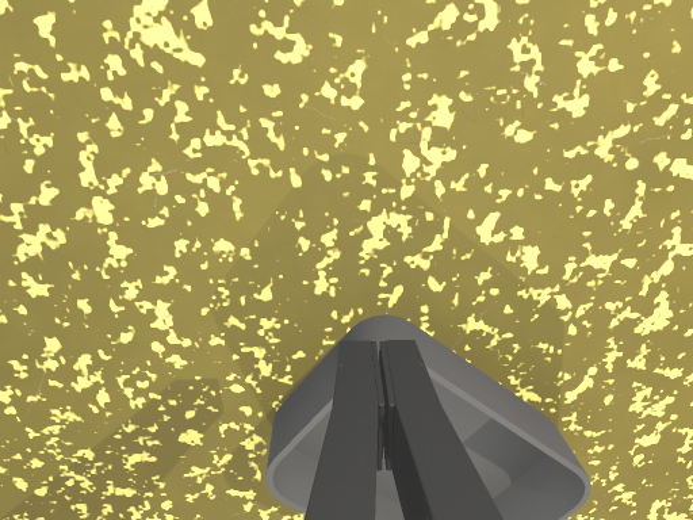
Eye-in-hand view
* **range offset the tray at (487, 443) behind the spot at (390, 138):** 7.4 cm.
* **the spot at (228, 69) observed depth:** 18.1 cm.
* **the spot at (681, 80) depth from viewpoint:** 19.1 cm.
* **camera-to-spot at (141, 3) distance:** 17.0 cm.
